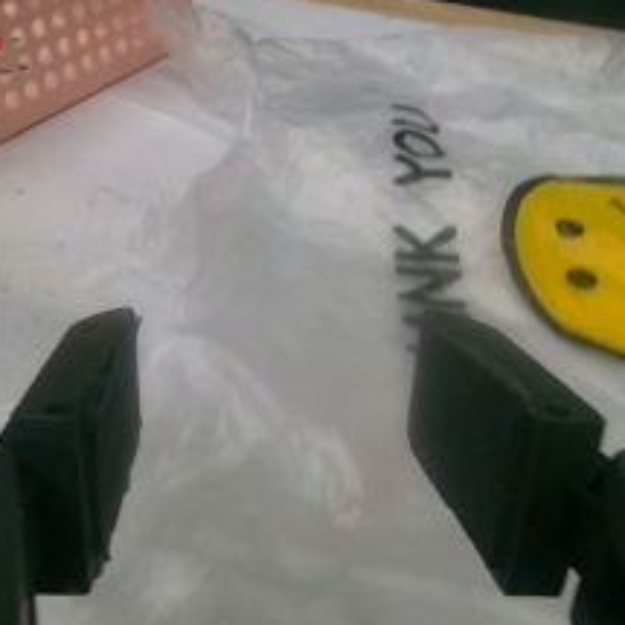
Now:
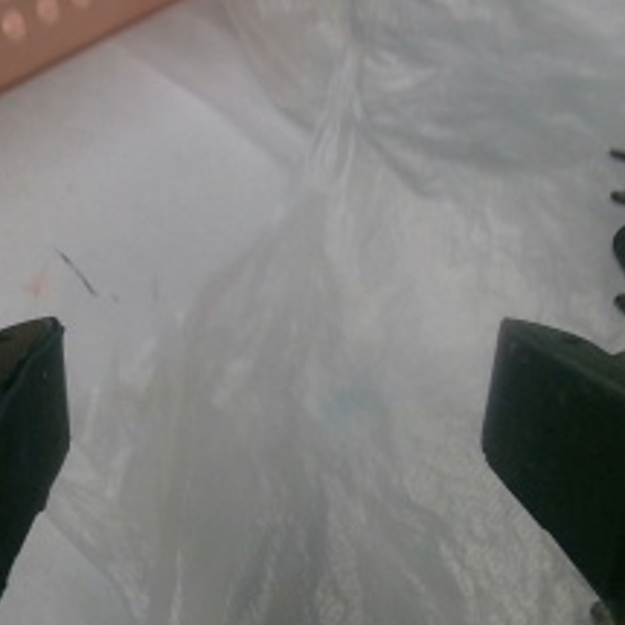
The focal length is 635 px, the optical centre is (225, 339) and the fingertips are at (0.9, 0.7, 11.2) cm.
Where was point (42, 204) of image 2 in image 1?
[84, 169]
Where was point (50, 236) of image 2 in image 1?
[94, 180]
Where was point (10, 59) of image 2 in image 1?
[47, 101]
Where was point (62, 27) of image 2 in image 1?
[77, 82]
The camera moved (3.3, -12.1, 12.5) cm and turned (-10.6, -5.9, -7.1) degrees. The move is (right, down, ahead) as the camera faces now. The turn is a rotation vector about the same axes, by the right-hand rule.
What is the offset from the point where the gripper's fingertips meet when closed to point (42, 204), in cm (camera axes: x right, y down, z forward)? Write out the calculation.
In image 1: (84, 169)
Lens distortion: small
Corrected for the turn = (84, 169) rotated by (10.6, 5.9, 7.1) degrees = (174, 26)
Parallax in y = 26 − 204 = -178 px
Pixels from centre = 26 − 339 = -313 px
Depth = (focal length × move down − pixels from centre × move ahead) / parallax = (635 × (-12.1) − (-313) × 12.5) / (-178) = (-7683.5 − (-3912.5)) / (-178) = -3771 / (-178) = 21.2 cm
Right of the camera = (x − centre x) × depth / focal length = (42 − 225) × 21.2 / 635 = -6.1 cm
Down from the camera = (y − centre y) × depth / focal length = (204 − 339) × 21.2 / 635 = -4.5 cm
Offset = (right, down, depth) − fingertips = (-6.1, -4.5, 21.2) − (0.9, 0.7, 11.2) = (-7.0, -5.2, 10.0) cm
Would the fingertips close on that exact spot? no
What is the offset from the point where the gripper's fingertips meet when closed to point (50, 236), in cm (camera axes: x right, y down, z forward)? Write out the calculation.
In image 1: (94, 180)
Lens distortion: small
Corrected for the turn = (94, 180) rotated by (10.6, 5.9, 7.1) degrees = (184, 39)
Parallax in y = 39 − 236 = -197 px
Pixels from centre = 39 − 339 = -300 px
Depth = (focal length × move down − pixels from centre × move ahead) / parallax = (635 × (-12.1) − (-300) × 12.5) / (-197) = (-7683.5 − (-3750)) / (-197) = -3933.5 / (-197) = 20.0 cm
Right of the camera = (x − centre x) × depth / focal length = (50 − 225) × 20.0 / 635 = -5.5 cm
Down from the camera = (y − centre y) × depth / focal length = (236 − 339) × 20.0 / 635 = -3.2 cm
Offset = (right, down, depth) − fingertips = (-5.5, -3.2, 20.0) − (0.9, 0.7, 11.2) = (-6.4, -3.9, 8.8) cm
Would the fingertips close on that exact spot? no
